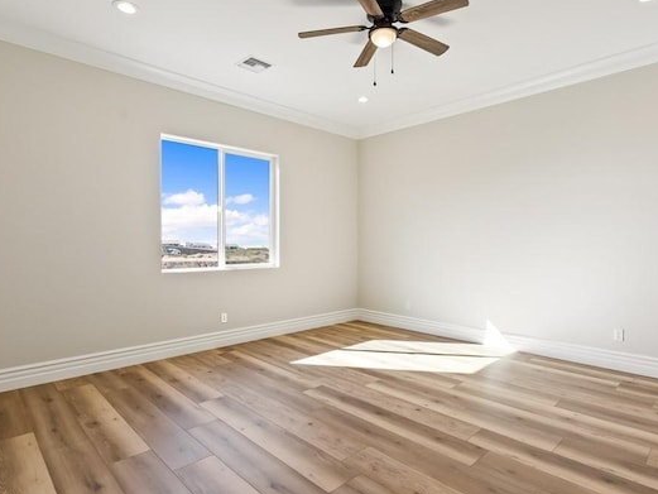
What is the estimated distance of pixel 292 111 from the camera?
502cm

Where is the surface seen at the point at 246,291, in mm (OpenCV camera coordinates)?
(-966, 525, 4739)

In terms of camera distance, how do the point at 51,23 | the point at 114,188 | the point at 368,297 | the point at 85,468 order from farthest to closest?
the point at 368,297
the point at 114,188
the point at 51,23
the point at 85,468

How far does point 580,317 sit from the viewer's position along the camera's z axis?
3.77 meters

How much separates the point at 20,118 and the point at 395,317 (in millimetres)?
4524

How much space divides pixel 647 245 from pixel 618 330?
0.82m

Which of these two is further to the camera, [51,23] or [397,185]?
[397,185]

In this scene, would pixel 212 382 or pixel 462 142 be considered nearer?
pixel 212 382

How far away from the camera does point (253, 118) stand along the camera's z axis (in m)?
4.76

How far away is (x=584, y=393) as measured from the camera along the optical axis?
303cm

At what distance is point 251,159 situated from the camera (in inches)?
195

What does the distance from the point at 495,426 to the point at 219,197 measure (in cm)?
358

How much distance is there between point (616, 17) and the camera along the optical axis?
2836 millimetres

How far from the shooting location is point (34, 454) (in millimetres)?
2326

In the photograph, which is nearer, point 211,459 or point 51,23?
point 211,459

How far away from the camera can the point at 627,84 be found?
3448 mm

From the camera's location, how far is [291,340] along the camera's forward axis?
15.6ft

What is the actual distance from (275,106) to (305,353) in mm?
2943

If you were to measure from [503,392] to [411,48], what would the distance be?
2978 millimetres

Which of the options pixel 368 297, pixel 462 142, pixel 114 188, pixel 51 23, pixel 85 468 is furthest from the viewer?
pixel 368 297

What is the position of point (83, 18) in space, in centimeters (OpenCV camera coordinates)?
(-185, -174, 306)

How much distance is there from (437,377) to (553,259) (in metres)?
1.77

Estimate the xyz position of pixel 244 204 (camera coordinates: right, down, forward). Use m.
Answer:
(-1.03, -0.53, 4.87)
